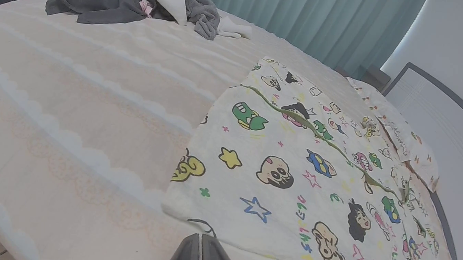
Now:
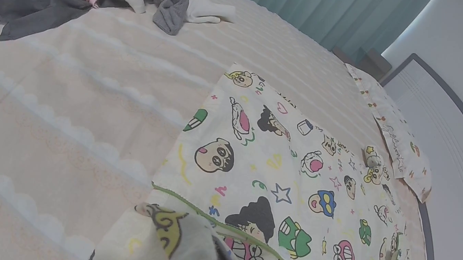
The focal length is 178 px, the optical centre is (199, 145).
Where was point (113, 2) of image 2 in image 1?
[161, 15]
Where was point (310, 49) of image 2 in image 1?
[314, 64]
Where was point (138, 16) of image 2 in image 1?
[182, 27]
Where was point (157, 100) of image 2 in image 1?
[212, 68]
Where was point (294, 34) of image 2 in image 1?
[300, 53]
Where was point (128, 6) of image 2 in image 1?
[173, 20]
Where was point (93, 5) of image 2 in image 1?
[148, 15]
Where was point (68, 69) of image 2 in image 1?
[146, 44]
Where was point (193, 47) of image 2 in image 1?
[227, 48]
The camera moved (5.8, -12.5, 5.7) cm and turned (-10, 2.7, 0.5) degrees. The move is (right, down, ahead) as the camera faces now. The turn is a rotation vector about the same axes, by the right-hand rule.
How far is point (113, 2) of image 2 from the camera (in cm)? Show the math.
In image 1: (161, 15)
Lens distortion: too large to triangulate
Depth ≈ 29.9 cm
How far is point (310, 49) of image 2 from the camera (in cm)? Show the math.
In image 1: (314, 64)
Lens distortion: too large to triangulate
Depth ≈ 67.2 cm
